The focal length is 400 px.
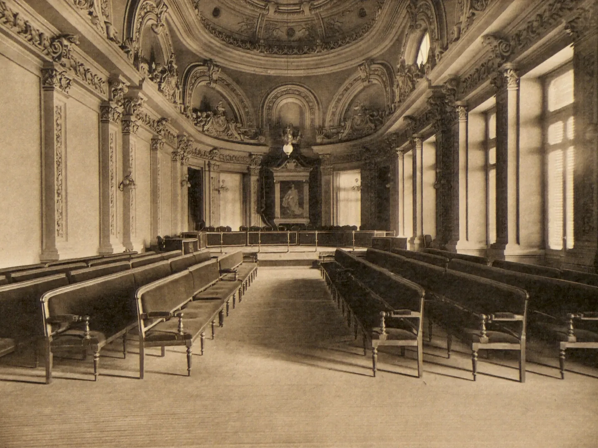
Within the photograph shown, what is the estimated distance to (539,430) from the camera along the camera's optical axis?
8.44 ft

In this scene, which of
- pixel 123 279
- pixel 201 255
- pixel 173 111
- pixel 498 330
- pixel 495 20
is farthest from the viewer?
pixel 173 111

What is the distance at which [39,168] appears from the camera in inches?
282

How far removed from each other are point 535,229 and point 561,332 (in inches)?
176

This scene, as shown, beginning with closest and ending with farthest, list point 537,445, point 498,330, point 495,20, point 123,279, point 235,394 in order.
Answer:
1. point 537,445
2. point 235,394
3. point 498,330
4. point 123,279
5. point 495,20

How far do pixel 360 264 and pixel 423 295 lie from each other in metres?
2.85

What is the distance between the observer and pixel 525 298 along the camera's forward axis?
3344 mm

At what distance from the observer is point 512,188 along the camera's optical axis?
24.4ft

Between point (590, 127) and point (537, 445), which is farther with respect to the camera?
point (590, 127)

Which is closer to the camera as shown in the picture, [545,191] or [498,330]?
[498,330]

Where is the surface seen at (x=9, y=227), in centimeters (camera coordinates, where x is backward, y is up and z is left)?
(-639, -6, 459)

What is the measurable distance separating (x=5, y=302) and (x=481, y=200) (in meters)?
9.13

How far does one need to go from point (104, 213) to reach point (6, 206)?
9.75 feet

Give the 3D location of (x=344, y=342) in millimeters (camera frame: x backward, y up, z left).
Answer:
(-4595, -1369, -531)

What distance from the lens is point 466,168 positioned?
9.51 metres

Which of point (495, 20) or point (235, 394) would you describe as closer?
point (235, 394)

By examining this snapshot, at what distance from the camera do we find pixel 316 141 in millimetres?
19537

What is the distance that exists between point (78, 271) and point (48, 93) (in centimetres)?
410

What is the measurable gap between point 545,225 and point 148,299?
6.94 metres

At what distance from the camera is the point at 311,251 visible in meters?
13.8

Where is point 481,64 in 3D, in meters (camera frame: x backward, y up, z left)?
(-8.50, 3.43, -3.93)

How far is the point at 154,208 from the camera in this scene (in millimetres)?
12946

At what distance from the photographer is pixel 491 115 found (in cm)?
915
